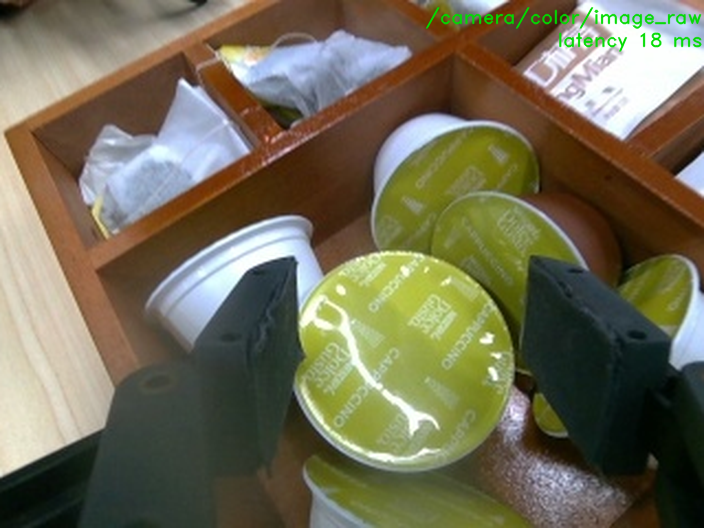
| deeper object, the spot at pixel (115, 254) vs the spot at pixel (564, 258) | The spot at pixel (115, 254). |
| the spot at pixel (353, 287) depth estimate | 10.1 centimeters. |
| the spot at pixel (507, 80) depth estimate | 13.6 centimeters. |
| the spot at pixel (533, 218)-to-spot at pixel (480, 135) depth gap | 2.3 centimeters. |
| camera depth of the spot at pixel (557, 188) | 13.8 centimeters. |
